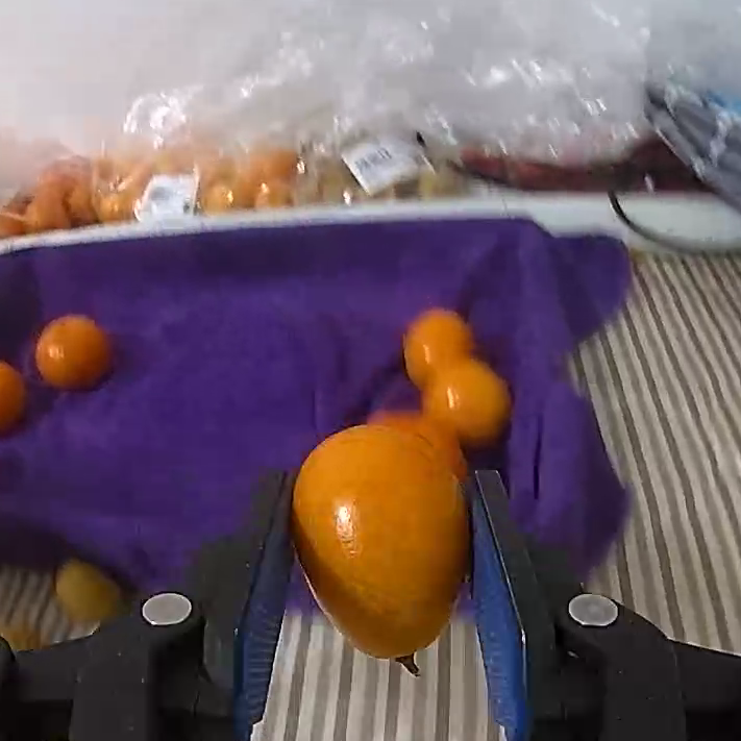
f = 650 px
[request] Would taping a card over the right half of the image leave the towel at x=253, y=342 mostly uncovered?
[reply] yes
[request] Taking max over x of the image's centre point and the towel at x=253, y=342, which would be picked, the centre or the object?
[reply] the centre
